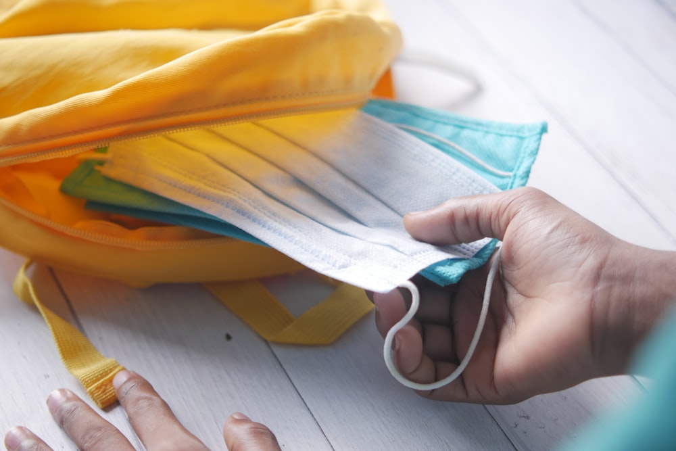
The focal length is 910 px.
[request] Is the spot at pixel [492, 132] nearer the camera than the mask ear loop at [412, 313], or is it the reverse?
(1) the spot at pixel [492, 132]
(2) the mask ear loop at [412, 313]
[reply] (2) the mask ear loop at [412, 313]
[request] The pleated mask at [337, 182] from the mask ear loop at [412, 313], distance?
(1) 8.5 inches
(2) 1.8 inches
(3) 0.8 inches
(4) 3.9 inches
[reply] (4) 3.9 inches
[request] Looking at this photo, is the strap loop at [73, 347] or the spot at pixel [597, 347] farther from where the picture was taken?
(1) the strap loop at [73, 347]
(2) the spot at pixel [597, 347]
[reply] (1) the strap loop at [73, 347]
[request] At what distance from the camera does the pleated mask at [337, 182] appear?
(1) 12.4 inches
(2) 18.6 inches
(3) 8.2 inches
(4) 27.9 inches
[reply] (2) 18.6 inches
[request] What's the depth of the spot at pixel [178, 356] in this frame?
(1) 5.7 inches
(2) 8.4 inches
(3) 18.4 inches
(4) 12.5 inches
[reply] (3) 18.4 inches
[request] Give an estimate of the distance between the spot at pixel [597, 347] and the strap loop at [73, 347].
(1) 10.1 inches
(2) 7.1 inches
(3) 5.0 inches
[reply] (1) 10.1 inches
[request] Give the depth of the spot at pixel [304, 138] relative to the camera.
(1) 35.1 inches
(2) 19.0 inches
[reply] (2) 19.0 inches
